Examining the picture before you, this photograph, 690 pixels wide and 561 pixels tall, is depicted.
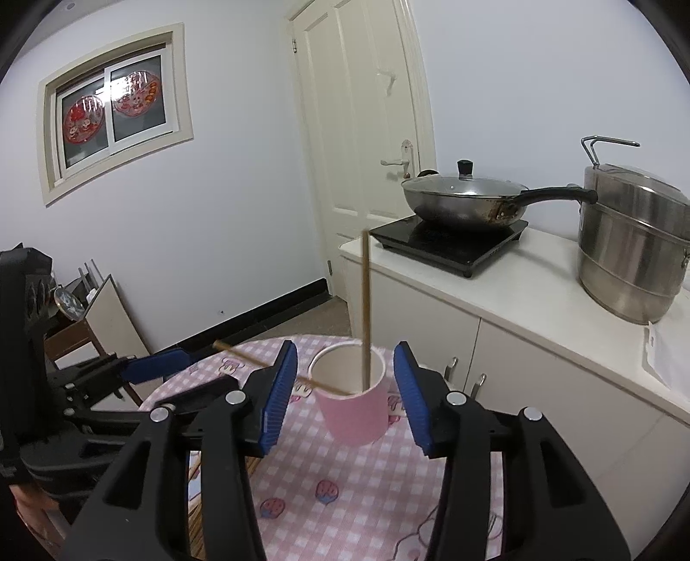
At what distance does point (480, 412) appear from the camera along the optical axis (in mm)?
68

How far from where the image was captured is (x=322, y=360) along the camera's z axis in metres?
0.286

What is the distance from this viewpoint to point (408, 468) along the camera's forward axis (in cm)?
24.2

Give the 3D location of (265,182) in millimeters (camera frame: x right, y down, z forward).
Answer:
(-479, -610, 1520)

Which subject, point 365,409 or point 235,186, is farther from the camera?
point 235,186

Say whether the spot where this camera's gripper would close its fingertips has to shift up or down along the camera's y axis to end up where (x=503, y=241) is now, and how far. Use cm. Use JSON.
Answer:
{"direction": "up", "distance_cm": 12.3}

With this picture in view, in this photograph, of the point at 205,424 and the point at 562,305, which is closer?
the point at 205,424

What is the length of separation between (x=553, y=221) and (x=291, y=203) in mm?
1474

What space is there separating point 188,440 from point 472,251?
0.511 meters

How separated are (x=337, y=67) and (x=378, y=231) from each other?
1038 millimetres

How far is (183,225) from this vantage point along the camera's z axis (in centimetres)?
132.3

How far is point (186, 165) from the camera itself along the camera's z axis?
1.217 meters

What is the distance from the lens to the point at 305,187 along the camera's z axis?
5.501ft

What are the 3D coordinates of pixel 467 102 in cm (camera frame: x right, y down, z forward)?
(39.6, -57.4, 64.5)

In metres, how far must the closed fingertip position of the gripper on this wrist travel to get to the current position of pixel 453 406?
0.066

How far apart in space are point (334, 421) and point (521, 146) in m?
0.819

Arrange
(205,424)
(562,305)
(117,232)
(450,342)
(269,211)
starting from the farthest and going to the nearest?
(269,211) > (117,232) > (450,342) > (562,305) > (205,424)

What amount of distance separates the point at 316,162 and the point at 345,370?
58.03 inches

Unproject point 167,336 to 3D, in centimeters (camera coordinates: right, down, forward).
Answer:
(-115.4, 36.0, 144.4)

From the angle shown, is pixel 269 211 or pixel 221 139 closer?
pixel 221 139

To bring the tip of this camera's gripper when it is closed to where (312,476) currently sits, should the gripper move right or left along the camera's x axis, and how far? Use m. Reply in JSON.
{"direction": "left", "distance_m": 0.037}

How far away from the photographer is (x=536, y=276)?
0.428 metres

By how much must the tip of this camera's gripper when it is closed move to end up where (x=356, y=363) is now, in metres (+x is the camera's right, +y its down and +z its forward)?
(0.014, 0.059, 0.171)

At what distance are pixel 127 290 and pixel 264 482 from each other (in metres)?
1.551

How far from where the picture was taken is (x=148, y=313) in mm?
1329

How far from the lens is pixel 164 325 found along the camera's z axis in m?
1.416

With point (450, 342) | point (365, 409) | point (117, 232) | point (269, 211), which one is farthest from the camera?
point (269, 211)
